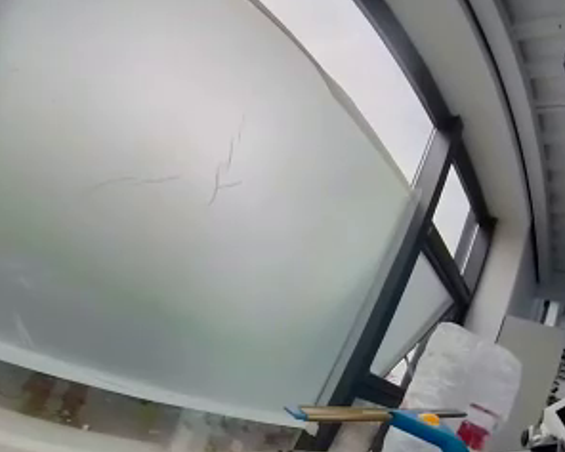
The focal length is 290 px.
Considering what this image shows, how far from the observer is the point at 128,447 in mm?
779

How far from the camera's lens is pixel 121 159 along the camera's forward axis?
68.8 centimetres

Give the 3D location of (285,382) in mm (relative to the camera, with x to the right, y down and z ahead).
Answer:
(11, 579, 964)

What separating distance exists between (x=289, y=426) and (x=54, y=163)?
126.6 centimetres

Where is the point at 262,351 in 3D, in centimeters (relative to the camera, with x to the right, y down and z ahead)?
(-7.0, 42.3, 90.8)

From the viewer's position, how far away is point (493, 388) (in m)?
0.510

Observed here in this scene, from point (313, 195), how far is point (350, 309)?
0.505 metres

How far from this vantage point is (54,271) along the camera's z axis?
58.1 cm

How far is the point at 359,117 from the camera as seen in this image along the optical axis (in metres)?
1.159

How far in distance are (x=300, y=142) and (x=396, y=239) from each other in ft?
2.145

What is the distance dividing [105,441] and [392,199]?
1.546m

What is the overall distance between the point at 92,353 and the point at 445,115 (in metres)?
1.948

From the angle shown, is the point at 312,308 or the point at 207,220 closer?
the point at 207,220

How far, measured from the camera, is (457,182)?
183.9cm

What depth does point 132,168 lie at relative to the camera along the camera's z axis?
2.309 feet

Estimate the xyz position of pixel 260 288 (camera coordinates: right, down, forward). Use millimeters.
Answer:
(-71, 200, 911)

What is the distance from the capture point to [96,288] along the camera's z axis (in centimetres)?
63.4

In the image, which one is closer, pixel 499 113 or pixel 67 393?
pixel 67 393

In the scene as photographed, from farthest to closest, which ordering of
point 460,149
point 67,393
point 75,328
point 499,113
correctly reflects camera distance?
point 460,149 > point 499,113 > point 67,393 > point 75,328

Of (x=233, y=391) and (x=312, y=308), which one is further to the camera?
(x=312, y=308)

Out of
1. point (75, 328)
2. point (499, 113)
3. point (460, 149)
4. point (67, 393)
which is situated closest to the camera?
point (75, 328)

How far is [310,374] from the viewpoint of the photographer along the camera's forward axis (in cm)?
103.9

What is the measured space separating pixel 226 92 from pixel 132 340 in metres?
0.750
